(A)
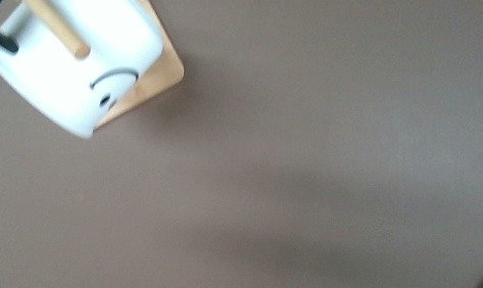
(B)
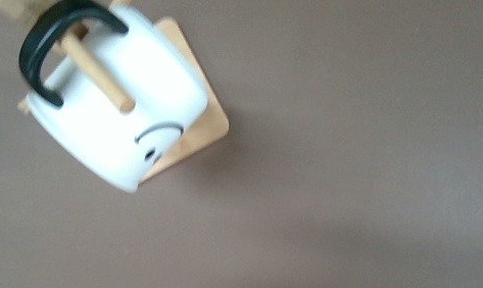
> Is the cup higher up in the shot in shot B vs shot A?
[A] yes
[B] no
[B]
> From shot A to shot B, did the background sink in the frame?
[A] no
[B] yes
[B]
